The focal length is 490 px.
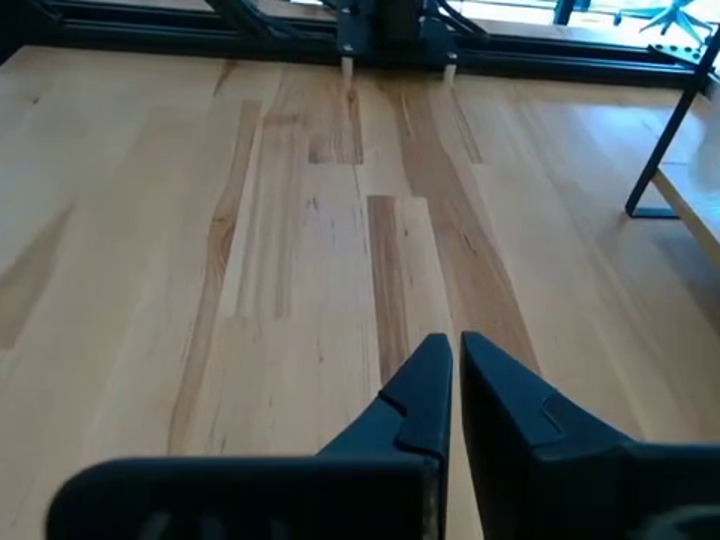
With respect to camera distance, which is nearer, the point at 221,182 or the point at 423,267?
the point at 423,267

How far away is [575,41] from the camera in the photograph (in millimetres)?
567

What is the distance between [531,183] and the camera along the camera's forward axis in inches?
15.11

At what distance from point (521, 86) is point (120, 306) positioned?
44.3cm

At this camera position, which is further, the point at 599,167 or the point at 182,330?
the point at 599,167

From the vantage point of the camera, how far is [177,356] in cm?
25.8

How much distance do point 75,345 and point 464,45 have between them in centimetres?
46.6

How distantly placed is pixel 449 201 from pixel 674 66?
407mm

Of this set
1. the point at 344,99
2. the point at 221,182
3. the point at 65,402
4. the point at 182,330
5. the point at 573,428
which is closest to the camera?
the point at 573,428

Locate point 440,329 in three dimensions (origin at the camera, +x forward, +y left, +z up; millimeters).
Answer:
(277, -46, -34)

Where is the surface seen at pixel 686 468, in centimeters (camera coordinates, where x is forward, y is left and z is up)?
(3.3, -2.3, -1.4)

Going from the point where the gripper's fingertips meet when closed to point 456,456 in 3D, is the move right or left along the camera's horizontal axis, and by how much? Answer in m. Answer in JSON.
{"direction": "right", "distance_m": 0.024}

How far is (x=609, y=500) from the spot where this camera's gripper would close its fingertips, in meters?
0.07

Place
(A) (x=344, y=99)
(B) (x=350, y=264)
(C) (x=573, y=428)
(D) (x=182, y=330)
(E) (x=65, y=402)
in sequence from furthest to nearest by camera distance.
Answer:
(A) (x=344, y=99) > (B) (x=350, y=264) > (D) (x=182, y=330) > (E) (x=65, y=402) > (C) (x=573, y=428)

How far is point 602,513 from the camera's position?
3.9 cm

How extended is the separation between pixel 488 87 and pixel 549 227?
22.7 centimetres

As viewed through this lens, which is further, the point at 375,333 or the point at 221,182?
the point at 221,182

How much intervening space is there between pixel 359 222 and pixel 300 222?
0.04m

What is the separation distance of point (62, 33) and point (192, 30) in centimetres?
11.9

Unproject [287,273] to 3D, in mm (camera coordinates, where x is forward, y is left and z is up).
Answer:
(302, 43, -2)

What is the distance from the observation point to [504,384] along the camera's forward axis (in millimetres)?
76

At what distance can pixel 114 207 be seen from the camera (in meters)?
0.34

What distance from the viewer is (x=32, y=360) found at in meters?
0.25

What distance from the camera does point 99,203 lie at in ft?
1.11

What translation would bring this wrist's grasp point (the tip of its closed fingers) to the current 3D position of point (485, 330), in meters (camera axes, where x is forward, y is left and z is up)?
(0.170, -0.051, -0.017)

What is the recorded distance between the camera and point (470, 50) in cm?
52.6

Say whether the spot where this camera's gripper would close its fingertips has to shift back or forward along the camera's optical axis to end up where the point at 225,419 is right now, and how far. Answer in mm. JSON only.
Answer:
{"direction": "forward", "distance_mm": 127}
